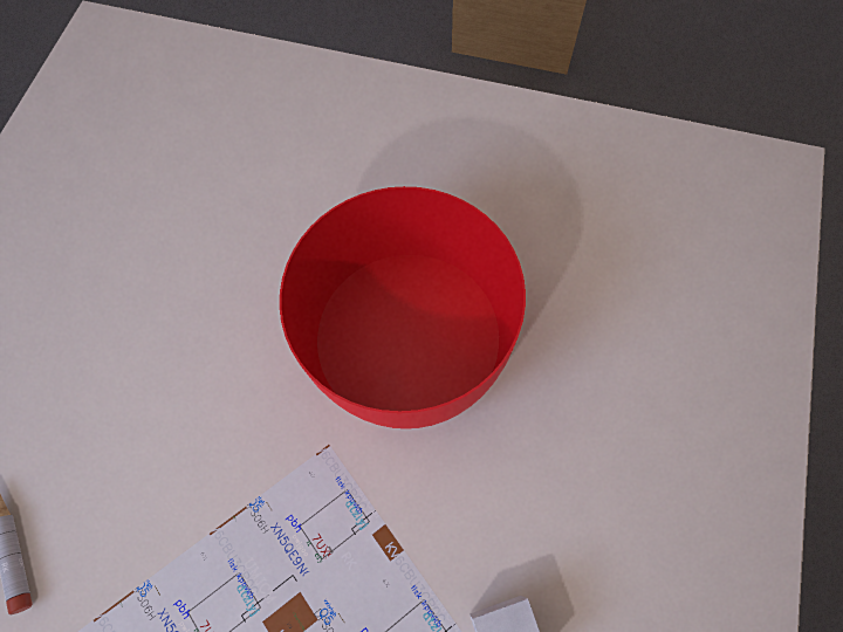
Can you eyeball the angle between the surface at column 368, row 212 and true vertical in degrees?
2
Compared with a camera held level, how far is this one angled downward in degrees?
69
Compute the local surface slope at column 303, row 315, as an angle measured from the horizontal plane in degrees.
83
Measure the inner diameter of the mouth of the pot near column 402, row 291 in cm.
19.7
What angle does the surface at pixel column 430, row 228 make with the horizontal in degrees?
84
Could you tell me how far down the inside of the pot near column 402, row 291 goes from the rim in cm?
10.9
